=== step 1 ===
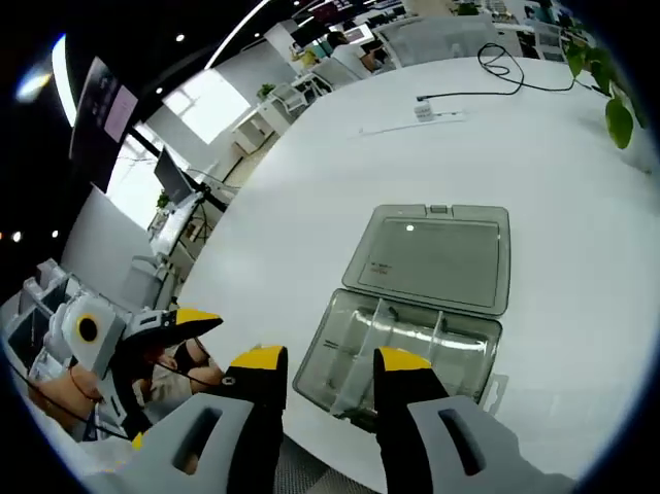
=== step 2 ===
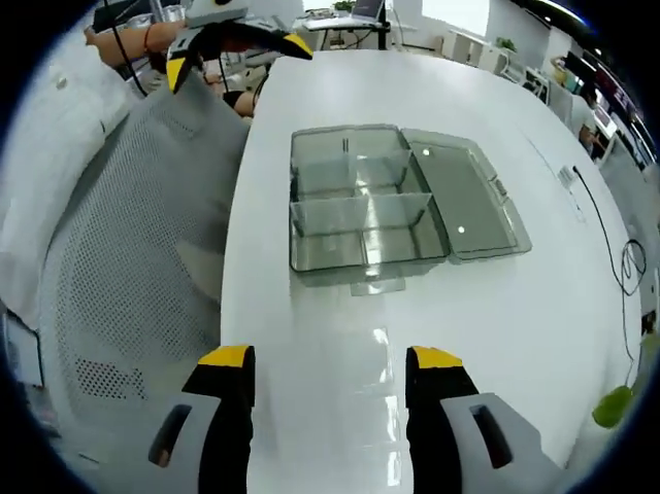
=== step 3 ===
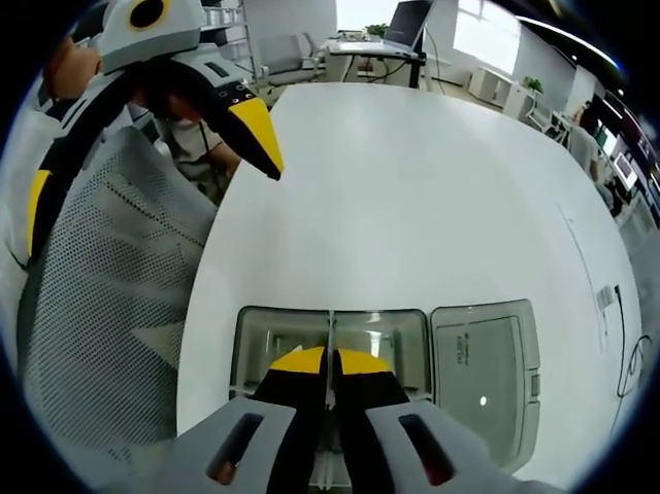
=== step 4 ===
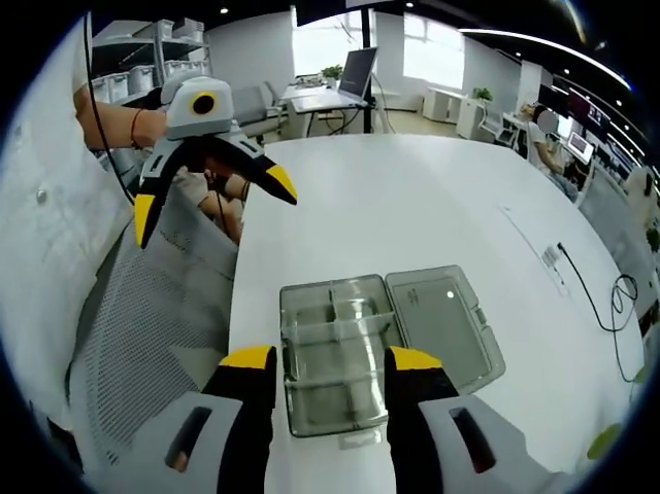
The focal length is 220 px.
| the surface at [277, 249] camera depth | 34.3 centimeters |
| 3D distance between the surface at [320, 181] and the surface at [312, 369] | 39.0 centimeters |
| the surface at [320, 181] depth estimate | 47.8 centimeters |
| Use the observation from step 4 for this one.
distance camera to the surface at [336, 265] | 31.5 centimeters |
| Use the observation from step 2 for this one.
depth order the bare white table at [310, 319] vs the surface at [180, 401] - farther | the bare white table at [310, 319] |
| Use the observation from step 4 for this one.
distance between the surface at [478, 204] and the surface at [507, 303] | 26.2 centimeters |
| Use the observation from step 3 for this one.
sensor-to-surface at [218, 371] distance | 14.4 centimeters |
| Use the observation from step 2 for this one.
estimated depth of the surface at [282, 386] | 15.2 centimeters |
